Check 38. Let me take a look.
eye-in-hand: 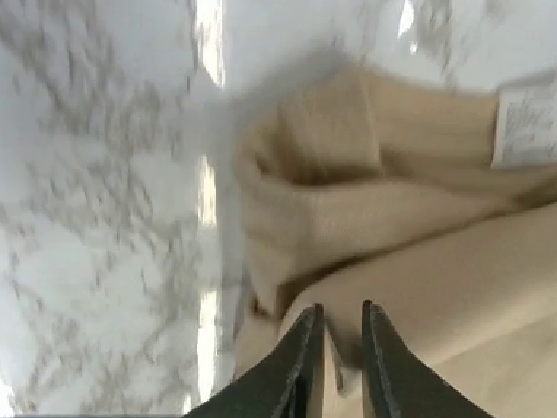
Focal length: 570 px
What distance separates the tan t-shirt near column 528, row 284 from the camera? about 17.7 cm
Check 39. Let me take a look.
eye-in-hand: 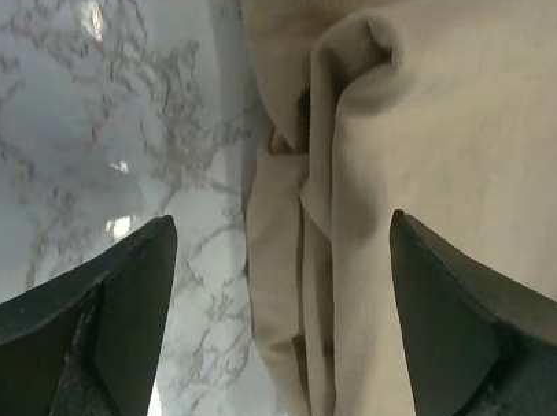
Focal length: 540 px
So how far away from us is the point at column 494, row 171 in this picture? about 19.2 cm
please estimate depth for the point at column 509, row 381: about 7.3 cm
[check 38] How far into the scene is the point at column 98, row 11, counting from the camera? about 14.0 cm
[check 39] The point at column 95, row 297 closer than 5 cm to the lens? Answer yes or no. no
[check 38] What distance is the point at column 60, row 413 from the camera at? about 20.7 cm
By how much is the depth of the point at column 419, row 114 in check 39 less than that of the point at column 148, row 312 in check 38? 4.9 cm
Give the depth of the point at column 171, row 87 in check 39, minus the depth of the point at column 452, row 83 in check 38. -4.2 cm
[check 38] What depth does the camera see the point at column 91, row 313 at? about 18.7 cm
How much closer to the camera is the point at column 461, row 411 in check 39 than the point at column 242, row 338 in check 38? 11.2 cm
